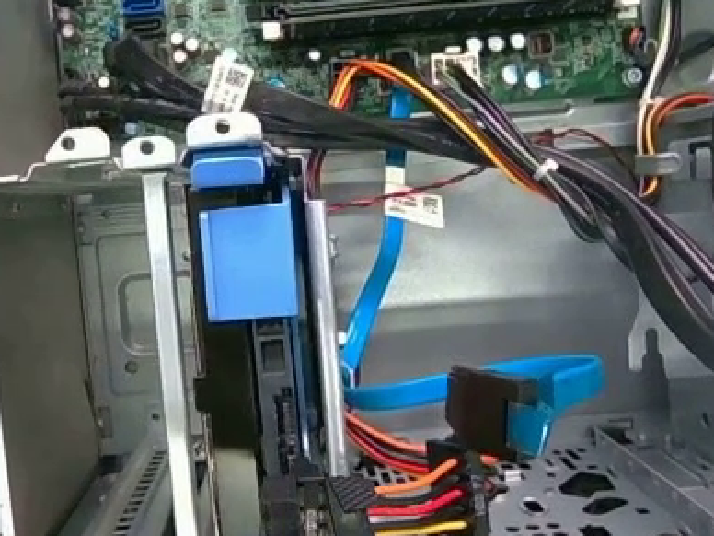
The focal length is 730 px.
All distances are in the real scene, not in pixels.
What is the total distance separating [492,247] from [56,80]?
20.0cm

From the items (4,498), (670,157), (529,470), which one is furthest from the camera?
(529,470)

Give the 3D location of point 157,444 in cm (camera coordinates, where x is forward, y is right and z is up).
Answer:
(31.6, -8.8, -7.7)

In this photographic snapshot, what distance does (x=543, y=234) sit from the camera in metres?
0.338

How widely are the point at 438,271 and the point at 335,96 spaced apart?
10.4cm

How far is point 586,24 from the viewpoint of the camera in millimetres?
313

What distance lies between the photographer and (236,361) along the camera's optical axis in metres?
0.175

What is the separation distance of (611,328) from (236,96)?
0.205m

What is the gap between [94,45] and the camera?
290mm

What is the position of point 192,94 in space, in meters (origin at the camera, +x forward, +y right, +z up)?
(0.238, -0.055, 0.058)

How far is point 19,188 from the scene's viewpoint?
0.188 metres

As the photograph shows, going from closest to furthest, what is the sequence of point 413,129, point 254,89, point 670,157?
point 254,89
point 413,129
point 670,157

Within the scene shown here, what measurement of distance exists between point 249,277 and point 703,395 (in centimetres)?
21.8

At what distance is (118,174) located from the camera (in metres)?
0.181

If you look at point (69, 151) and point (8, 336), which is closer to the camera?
point (69, 151)

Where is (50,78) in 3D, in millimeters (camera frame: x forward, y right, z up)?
(273, -121, 75)

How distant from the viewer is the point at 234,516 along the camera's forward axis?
0.179 metres

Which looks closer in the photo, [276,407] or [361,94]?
[276,407]

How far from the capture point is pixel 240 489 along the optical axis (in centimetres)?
17.8

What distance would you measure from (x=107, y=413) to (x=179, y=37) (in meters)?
0.167

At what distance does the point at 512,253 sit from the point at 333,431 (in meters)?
0.176

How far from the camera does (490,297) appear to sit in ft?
1.109

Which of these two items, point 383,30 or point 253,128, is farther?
point 383,30
